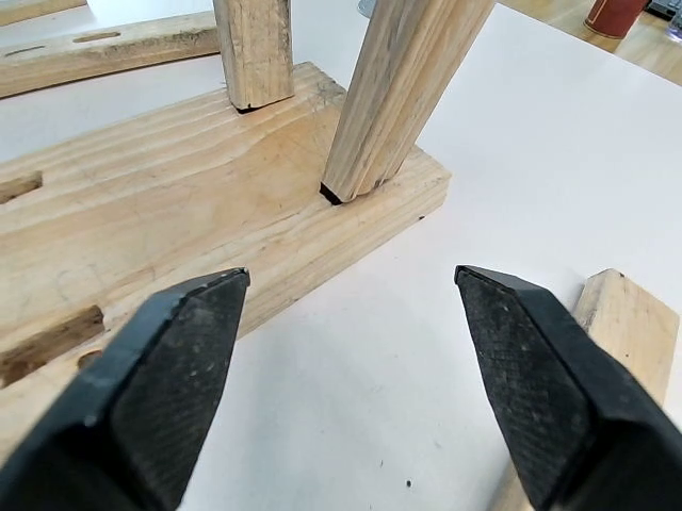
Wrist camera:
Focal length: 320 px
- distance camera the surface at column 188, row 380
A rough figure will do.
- That's 7 cm.
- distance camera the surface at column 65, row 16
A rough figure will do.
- That's 30 cm.
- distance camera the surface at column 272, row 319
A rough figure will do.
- That's 15 cm.
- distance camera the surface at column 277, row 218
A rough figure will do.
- That's 15 cm.
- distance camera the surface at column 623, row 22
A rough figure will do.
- That's 38 cm.
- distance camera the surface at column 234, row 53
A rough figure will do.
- That's 17 cm.
